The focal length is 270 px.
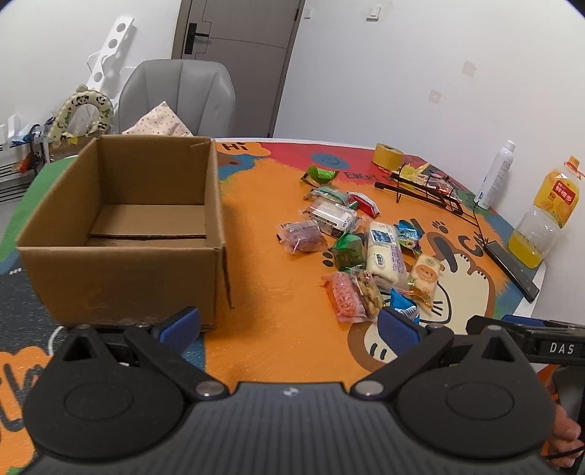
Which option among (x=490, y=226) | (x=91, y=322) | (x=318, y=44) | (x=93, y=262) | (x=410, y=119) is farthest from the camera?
(x=318, y=44)

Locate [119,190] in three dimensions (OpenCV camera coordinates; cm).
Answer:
(-22.3, -7.1, 30.3)

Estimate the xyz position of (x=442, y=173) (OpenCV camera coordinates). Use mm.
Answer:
(549, -255, 849)

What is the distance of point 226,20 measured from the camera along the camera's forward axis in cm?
137.0

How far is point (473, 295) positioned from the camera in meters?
0.35

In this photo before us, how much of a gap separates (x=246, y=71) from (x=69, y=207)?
1.98 m

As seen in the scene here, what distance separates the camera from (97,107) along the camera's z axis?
1.12 m

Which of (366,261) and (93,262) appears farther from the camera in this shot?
(366,261)

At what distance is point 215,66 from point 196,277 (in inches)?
43.43

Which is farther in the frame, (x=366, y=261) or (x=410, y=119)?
(x=410, y=119)

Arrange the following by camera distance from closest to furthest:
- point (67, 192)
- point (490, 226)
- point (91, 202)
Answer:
point (67, 192)
point (91, 202)
point (490, 226)

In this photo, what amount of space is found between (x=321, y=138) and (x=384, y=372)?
1.68 meters

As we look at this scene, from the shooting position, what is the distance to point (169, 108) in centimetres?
91.4

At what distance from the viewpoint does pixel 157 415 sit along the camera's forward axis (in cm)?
4.6

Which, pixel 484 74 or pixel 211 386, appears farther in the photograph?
pixel 484 74

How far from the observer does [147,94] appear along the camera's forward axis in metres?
0.85

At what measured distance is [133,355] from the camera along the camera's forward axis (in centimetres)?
7.9

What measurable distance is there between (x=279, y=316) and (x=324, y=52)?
1731 millimetres

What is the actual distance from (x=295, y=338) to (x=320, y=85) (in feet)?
5.52

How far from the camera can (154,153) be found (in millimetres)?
292

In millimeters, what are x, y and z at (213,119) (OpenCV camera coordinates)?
(-301, -495, 971)

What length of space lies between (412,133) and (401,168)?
1.702 feet

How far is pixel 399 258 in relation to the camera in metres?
0.32
